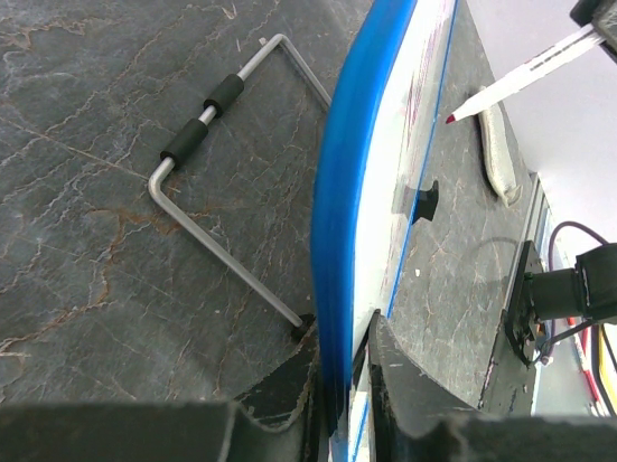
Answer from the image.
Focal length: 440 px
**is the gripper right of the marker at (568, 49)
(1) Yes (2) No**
2

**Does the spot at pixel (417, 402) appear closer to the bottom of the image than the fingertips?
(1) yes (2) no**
1

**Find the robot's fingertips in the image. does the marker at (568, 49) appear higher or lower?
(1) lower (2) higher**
2

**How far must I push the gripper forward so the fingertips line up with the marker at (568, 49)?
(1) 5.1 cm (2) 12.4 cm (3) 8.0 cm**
2

